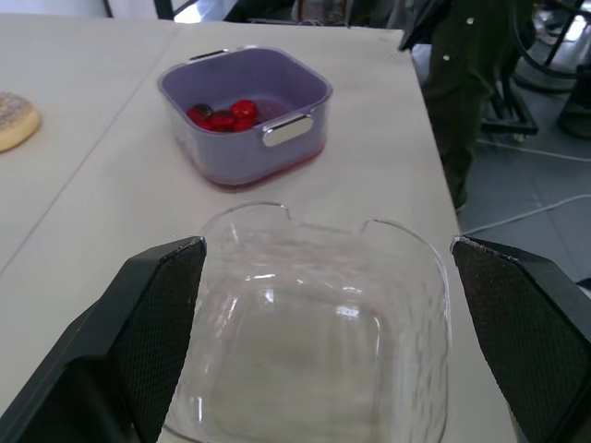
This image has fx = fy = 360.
- Euclidean the surface at (127, 76)–the surface at (296, 101) (cm): 26.2
- depth reading for the surface at (14, 260) (cm): 30.2
- the surface at (296, 101) observed depth (cm): 40.9
- farther one between the surface at (141, 329) and the surface at (296, 333): surface at (296, 333)
- the surface at (536, 355) depth estimate (cm): 6.6
